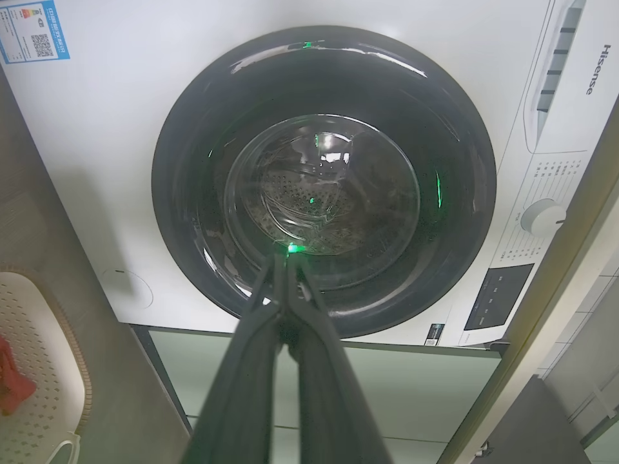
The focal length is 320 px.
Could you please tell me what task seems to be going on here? Doing laundry with a washing machine
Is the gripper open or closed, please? Closed, or nearly so
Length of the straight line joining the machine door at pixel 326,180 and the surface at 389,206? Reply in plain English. From the machine door at pixel 326,180 to the surface at 389,206 it is 99 mm.
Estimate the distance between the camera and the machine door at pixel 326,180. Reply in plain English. The machine door at pixel 326,180 appears at a camera distance of 470 mm.
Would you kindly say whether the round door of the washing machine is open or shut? The round door is shut.
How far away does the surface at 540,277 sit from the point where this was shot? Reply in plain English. The surface at 540,277 has a depth from the camera of 538 mm.
